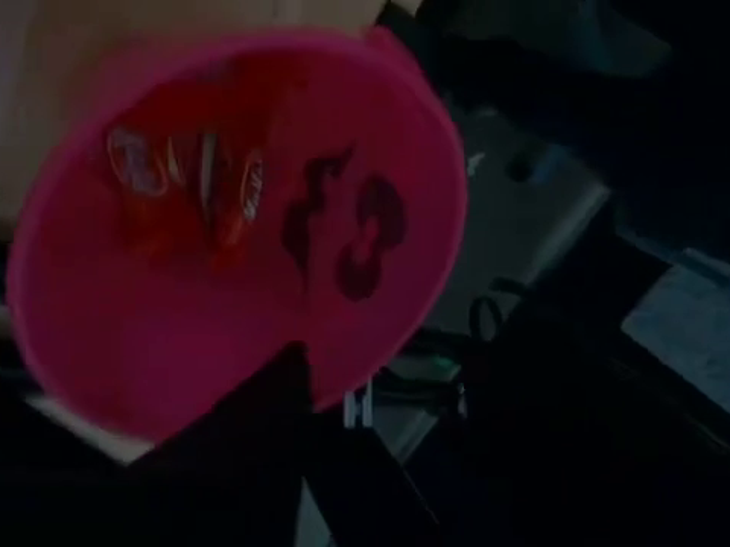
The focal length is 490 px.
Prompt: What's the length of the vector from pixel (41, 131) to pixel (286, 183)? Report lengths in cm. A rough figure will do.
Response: 11 cm

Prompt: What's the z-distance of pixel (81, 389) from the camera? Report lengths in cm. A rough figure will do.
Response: 14 cm

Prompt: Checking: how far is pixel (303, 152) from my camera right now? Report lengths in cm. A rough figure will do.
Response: 24 cm

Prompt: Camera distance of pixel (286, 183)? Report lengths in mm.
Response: 256 mm

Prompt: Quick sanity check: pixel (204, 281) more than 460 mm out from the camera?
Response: no

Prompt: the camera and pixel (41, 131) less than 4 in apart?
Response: no

